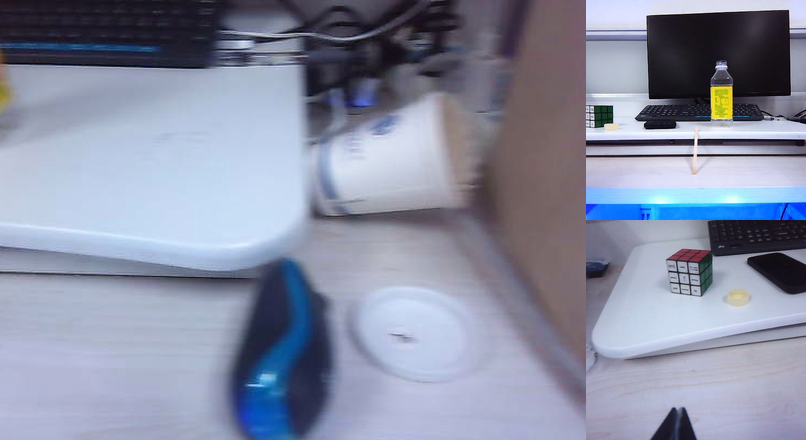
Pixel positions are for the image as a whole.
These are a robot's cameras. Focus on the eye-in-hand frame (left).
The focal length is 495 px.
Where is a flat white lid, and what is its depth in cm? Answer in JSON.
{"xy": [420, 334], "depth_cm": 28.2}
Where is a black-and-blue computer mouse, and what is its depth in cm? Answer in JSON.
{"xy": [284, 356], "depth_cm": 20.9}
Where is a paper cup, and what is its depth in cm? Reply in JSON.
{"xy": [394, 159], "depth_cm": 30.8}
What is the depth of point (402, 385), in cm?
25.8
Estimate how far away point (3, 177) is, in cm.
31.6
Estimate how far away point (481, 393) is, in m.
0.254
